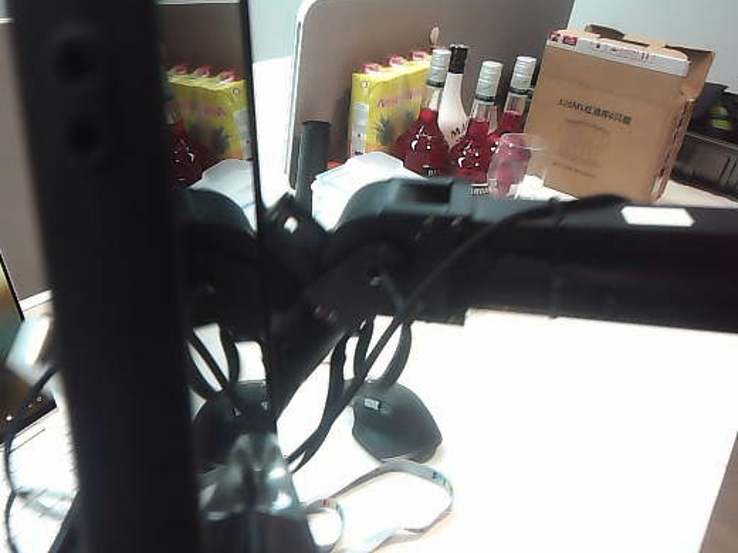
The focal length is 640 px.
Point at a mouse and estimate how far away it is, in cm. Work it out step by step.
Pixel: (395, 426)
Opposite edges: (353, 419), (435, 422)
Apparent size = √((435 − 353)² + (422 − 419)²) = 82 px
Actual size ≈ 8.4 cm
Depth = focal length × actual size / apparent size = 640 × 8.4 / 82 = 65.6 cm
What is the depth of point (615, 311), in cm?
26.7
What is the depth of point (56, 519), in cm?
53.4
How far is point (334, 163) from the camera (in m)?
1.121
